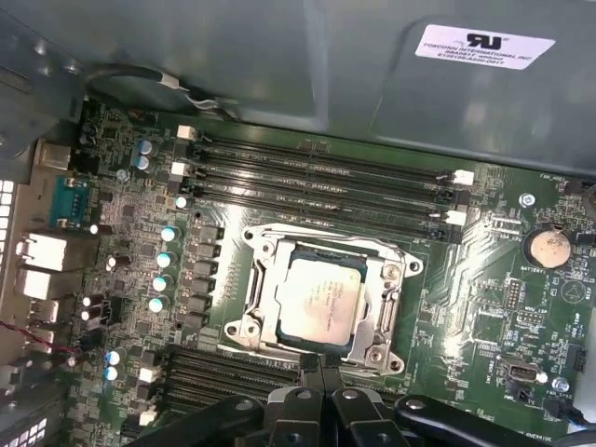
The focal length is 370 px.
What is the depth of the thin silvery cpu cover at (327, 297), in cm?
20.3
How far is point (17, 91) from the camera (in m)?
0.15
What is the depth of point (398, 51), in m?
0.10
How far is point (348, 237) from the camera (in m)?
0.20
